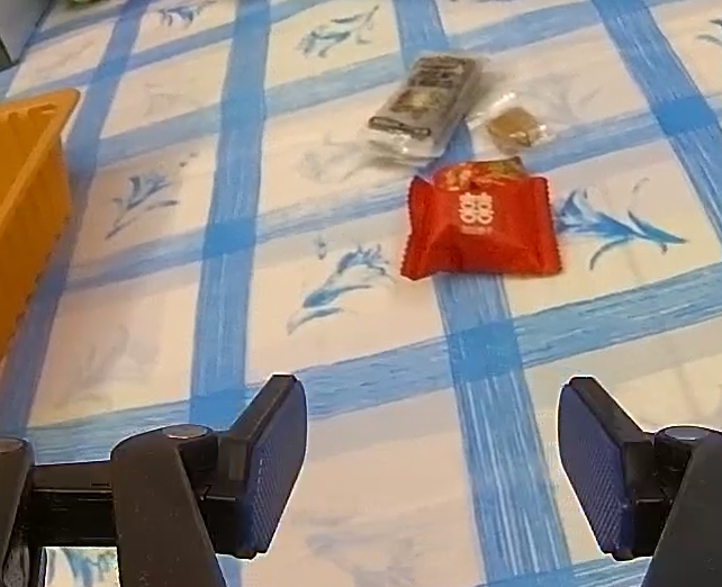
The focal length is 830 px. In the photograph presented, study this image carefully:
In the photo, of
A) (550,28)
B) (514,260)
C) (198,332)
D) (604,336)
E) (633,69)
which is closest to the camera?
(604,336)

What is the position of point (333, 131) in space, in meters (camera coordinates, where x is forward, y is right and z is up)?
(0.468, -0.016, 0.091)

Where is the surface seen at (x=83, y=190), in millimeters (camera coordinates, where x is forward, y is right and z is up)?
(507, -175, 61)

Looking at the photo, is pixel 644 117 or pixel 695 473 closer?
pixel 695 473

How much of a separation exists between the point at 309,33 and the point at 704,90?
10.61 inches

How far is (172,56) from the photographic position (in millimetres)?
586

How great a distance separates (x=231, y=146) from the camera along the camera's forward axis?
1.596 feet

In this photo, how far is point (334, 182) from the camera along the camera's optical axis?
1.436 ft

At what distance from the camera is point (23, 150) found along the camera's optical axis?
488 millimetres

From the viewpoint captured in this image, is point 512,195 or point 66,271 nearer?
point 512,195

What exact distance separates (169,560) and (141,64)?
576 mm

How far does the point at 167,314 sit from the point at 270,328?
61 millimetres

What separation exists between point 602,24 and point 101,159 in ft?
1.062

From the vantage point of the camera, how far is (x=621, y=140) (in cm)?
39.2

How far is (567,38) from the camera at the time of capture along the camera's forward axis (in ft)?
1.504

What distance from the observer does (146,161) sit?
506mm

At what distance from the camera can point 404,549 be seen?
0.289 metres

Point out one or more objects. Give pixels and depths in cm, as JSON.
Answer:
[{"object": "dark packet", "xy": [430, 106], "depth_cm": 42.7}, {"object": "small candy", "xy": [516, 128], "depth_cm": 40.9}, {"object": "red packet", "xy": [483, 224], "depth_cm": 34.9}]
